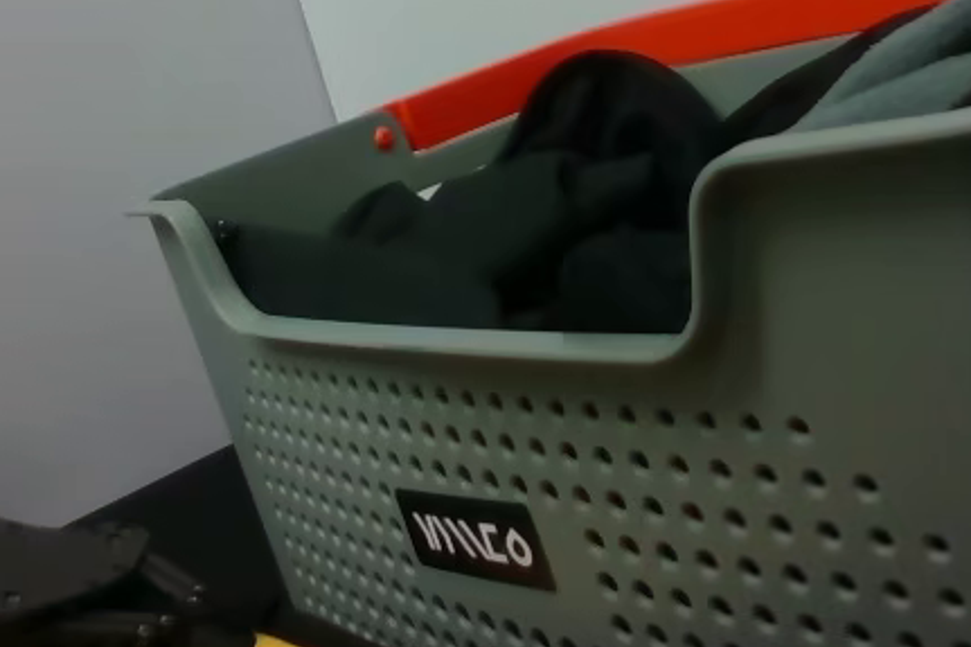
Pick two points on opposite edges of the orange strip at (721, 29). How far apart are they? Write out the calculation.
Actual size ~ 2.3 cm
Edges: (714, 1), (728, 55)
Size in the image = sqrt((728 - 714)**2 + (55 - 1)**2) = 56 px
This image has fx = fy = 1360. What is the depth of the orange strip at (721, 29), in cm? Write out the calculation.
Distance = focal length * actual size / size in the image = 1360 * 2.3 / 56 = 55.9 cm
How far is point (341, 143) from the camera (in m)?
0.530
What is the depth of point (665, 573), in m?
0.293
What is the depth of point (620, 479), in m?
0.293
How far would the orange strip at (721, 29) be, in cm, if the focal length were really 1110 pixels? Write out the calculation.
Distance = focal length * actual size / size in the image = 1110 * 2.3 / 56 = 45.6 cm
